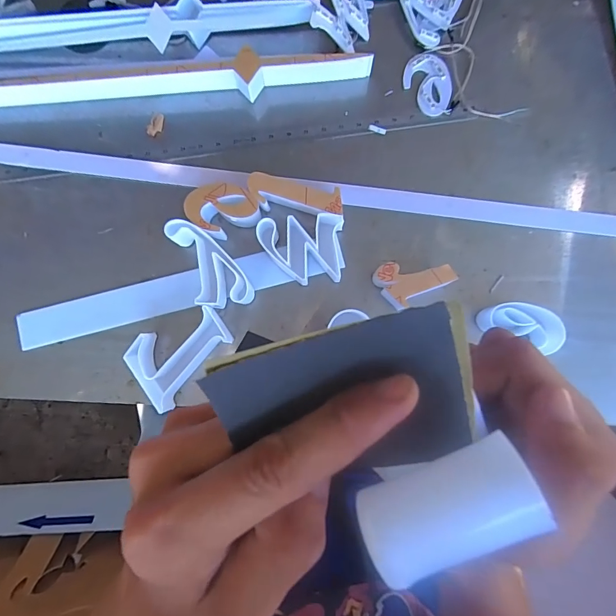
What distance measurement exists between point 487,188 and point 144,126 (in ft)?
1.672

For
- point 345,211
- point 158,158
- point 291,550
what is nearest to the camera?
point 291,550

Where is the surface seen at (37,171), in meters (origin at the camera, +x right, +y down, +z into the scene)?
(-0.395, -0.200, 0.567)

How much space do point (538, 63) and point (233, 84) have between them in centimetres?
44.4

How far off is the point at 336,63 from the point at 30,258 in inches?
20.22

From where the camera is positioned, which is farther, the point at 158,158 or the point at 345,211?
the point at 158,158

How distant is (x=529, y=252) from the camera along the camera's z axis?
0.532m

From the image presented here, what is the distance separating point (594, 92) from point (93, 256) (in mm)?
751

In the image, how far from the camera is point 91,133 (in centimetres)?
56.8

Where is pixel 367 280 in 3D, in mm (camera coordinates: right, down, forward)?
(82, -38, 533)

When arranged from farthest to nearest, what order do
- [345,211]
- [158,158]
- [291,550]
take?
[158,158]
[345,211]
[291,550]

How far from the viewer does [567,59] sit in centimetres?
55.6

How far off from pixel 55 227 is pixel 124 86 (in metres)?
0.226

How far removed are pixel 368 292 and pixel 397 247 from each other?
2.88 inches

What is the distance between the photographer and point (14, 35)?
0.572m

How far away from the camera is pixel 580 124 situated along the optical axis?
55.6 centimetres

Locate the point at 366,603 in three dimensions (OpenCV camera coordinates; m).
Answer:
(0.045, 0.225, 0.294)

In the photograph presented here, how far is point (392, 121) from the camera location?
0.560m

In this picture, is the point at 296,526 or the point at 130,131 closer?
the point at 296,526

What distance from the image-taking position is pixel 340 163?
1.855 ft

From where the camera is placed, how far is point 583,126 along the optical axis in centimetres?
55.6

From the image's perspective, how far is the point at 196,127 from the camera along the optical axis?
0.563 m

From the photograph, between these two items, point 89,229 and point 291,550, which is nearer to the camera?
point 291,550
